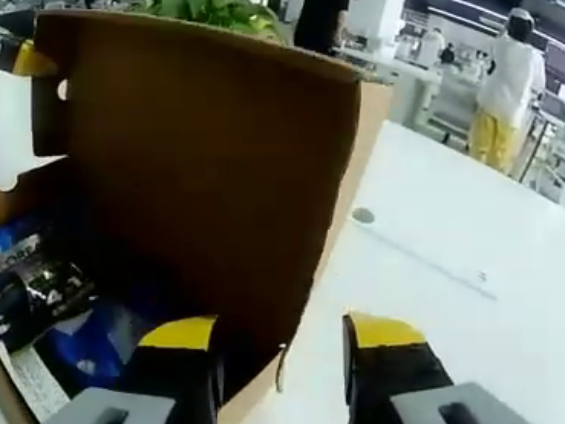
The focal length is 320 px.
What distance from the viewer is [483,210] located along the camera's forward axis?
1.910 feet

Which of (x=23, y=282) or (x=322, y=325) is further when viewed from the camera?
(x=322, y=325)

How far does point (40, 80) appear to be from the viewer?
0.220 meters

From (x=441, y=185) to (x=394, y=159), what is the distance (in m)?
0.128

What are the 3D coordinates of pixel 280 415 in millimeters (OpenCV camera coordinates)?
(-1, 164, 221)

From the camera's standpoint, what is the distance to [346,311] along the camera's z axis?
32.7 centimetres

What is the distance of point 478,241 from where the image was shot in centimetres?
48.4

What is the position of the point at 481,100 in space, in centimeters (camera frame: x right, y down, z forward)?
(162.2, -85.9, 214.0)

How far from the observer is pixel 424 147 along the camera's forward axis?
0.834 metres

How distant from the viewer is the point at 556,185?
199.5 cm

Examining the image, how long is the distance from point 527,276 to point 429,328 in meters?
0.265

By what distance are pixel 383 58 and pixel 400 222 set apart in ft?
10.658

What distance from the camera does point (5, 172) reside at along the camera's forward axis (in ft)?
1.211

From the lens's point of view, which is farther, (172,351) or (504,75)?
(504,75)

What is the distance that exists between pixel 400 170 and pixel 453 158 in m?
0.296

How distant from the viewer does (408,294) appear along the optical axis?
35.9 centimetres

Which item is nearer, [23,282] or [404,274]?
[23,282]
